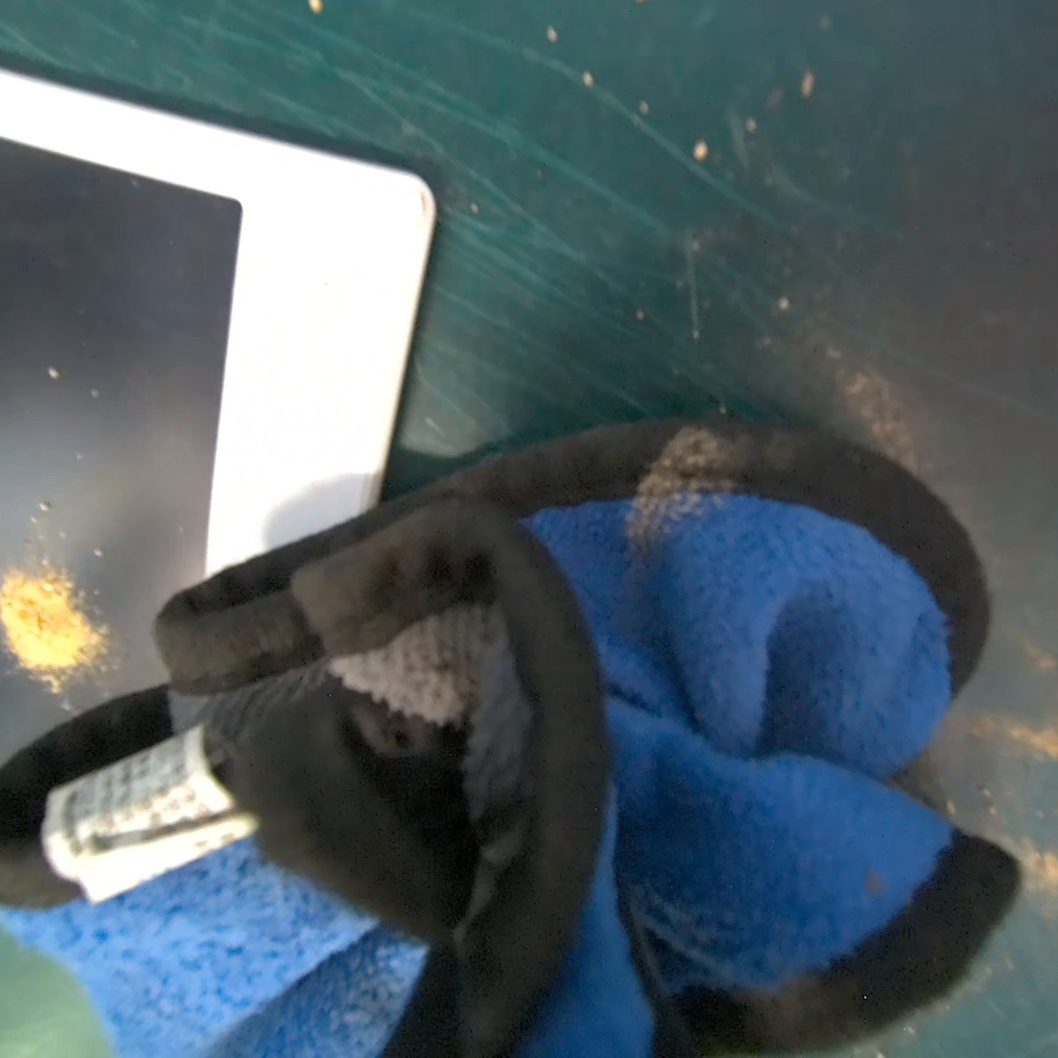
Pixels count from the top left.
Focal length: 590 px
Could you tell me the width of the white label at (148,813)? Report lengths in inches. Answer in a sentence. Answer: Width-wise, the white label at (148,813) comes in at 0.6 in.
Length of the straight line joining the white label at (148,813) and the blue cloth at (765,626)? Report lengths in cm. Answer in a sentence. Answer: The real-world distance between the white label at (148,813) and the blue cloth at (765,626) is approximately 8.7 cm.
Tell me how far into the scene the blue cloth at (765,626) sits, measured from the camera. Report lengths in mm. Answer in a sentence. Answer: The blue cloth at (765,626) is at a depth of 81 mm.
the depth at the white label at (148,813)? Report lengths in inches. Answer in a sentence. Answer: The white label at (148,813) sits 3.2 in from the camera.
